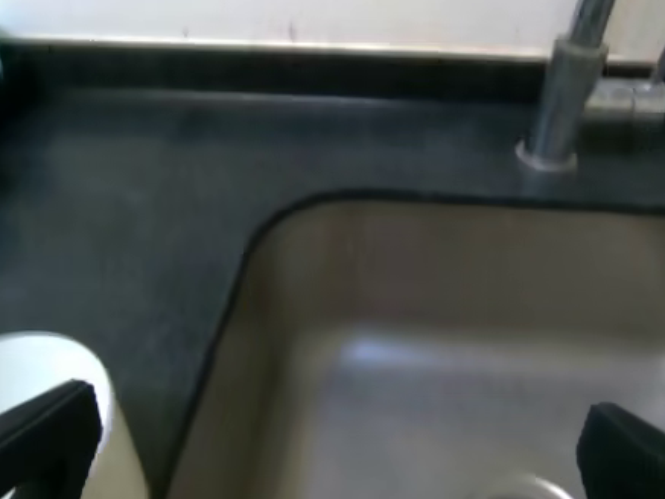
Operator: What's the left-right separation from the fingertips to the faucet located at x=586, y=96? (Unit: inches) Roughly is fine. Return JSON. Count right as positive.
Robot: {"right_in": 7}
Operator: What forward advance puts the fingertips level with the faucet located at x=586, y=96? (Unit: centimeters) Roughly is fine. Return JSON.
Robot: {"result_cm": 29}
